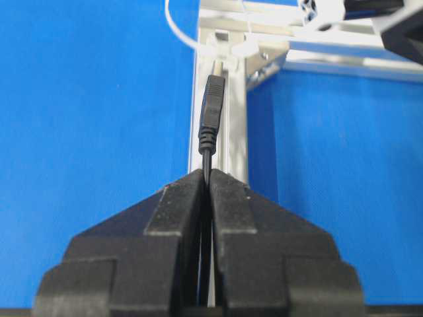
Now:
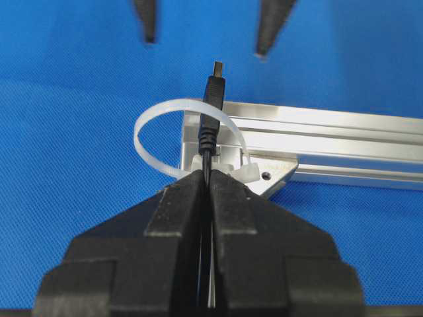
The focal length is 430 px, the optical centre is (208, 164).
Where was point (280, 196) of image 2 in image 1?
[275, 80]
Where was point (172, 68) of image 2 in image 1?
out of view
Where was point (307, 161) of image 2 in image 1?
[297, 47]
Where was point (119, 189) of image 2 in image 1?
[146, 71]
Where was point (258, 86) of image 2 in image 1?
out of view
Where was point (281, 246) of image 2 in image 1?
on the gripper
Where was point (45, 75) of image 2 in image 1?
out of view
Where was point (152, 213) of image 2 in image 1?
on the gripper
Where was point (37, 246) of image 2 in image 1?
[84, 107]
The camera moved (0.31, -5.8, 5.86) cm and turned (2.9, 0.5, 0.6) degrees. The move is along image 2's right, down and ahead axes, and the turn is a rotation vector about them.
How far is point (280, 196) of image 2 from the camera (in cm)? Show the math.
In image 1: (275, 80)
Lens distortion: small
Corrected for the turn = (275, 80) rotated by (-2.9, -0.5, -0.6) degrees = (270, 102)
Disparity in y = 102 - 196 = -94 px
Pixels from centre = 102 - 164 = -62 px
Depth = (focal length × move down - pixels from centre × move ahead) / disparity = (430 × (-5.8) - (-62) × 5.86) / (-94) = (-2494 - (-363.32)) / (-94) = -2130.68 / (-94) = 22.7 cm
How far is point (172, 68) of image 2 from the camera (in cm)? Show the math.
In image 1: out of view, so can't triangulate
Depth by eye ≈ 26.8 cm
